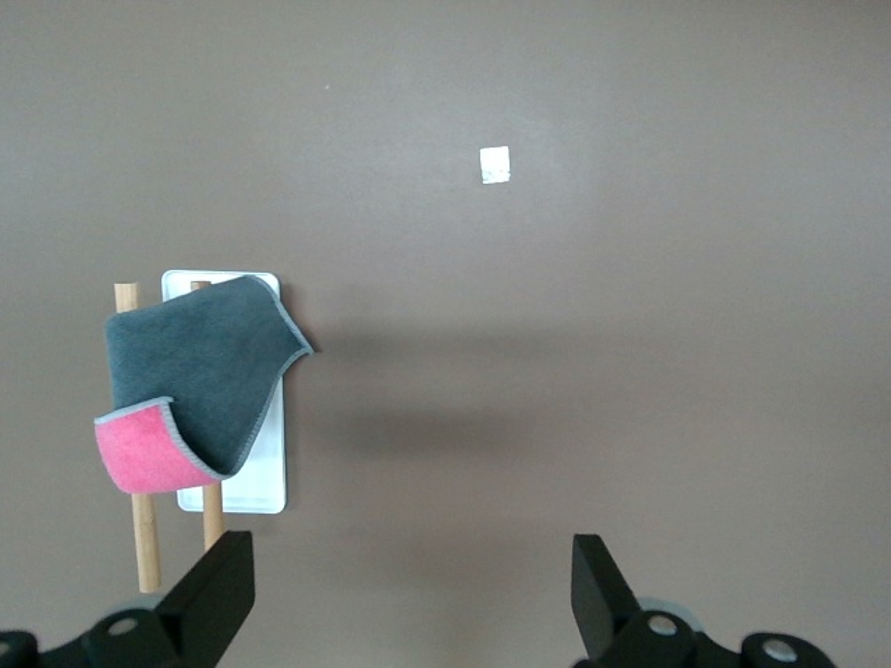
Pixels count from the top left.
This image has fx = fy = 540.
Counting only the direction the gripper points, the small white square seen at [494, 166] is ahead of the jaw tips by 34 cm.
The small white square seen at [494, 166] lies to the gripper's right.
